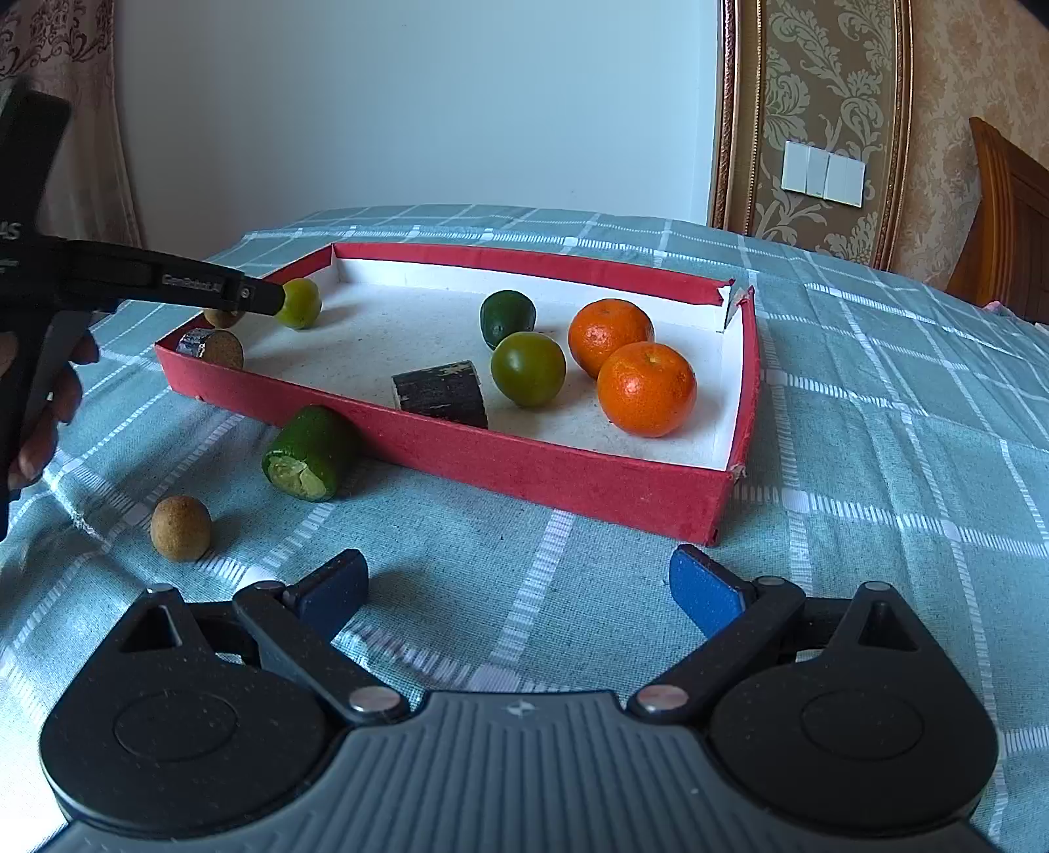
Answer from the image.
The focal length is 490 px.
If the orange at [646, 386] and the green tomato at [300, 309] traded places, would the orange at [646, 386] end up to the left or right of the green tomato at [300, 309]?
Left
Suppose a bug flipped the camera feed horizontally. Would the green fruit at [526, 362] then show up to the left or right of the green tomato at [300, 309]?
Left
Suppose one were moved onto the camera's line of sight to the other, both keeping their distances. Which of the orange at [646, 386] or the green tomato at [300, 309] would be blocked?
The green tomato
